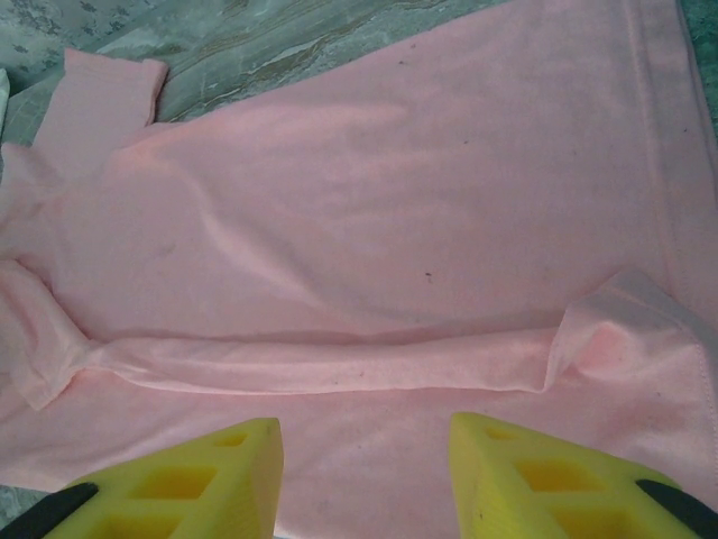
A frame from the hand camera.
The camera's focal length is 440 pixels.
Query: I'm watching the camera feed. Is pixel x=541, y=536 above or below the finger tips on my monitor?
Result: In the photo, pixel x=541, y=536 is below the finger tips.
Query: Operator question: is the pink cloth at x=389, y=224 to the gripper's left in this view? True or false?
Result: false
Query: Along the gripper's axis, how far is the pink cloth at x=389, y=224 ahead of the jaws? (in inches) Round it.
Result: Ignoring sideways offset, the pink cloth at x=389, y=224 is ahead of the fingertips along the gripper's axis by 7in.
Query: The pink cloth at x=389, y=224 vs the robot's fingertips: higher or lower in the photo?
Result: In the photo, the pink cloth at x=389, y=224 appears higher than the robot's fingertips.
